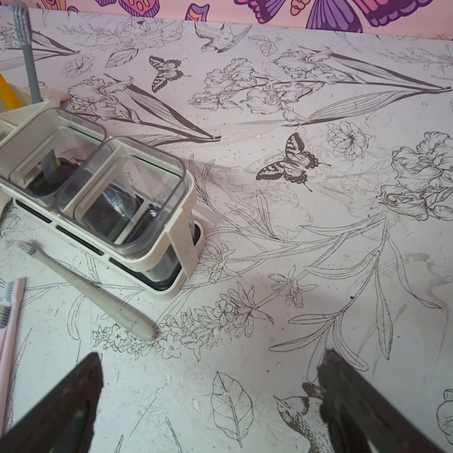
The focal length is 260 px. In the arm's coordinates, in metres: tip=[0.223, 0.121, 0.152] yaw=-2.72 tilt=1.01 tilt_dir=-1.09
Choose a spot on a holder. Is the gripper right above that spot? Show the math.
Holder: pixel (182, 241)
Going straight down, the gripper lands at: (227, 378)
Offset right in the picture ≈ -0.031 m
Offset up in the picture ≈ 0.087 m
Picture right, in the arm's axes = (cos(yaw), sin(yaw)) = (cos(-2.72), sin(-2.72)) = (-0.912, -0.409)
Picture up, in the arm's axes = (-sin(yaw), cos(yaw)) = (0.409, -0.912)
Move = offset right · picture right + offset up · picture up = -0.031 · (-0.912, -0.409) + 0.087 · (0.409, -0.912) = (0.064, -0.067) m
New position = tip + move = (0.223, 0.121) + (0.064, -0.067) = (0.287, 0.054) m
Length of the move = √(0.064² + (-0.067)²) = 0.093 m
Lined up (within 0.02 m)? 0.093 ≥ 0.02, so no
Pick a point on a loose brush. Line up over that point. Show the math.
Loose brush: pixel (90, 292)
Going straight down, the gripper lands at: (227, 378)
Offset right in the picture ≈ -0.135 m
Offset up in the picture ≈ 0.068 m
Picture right, in the arm's axes = (cos(yaw), sin(yaw)) = (cos(-2.72), sin(-2.72)) = (-0.912, -0.409)
Picture up, in the arm's axes = (-sin(yaw), cos(yaw)) = (0.409, -0.912)
Move = offset right · picture right + offset up · picture up = -0.135 · (-0.912, -0.409) + 0.068 · (0.409, -0.912) = (0.151, -0.007) m
New position = tip + move = (0.223, 0.121) + (0.151, -0.007) = (0.374, 0.114) m
Length of the move = √(0.151² + (-0.007)²) = 0.151 m
Already lined up (within 0.02 m)? 0.151 ≥ 0.02, so no
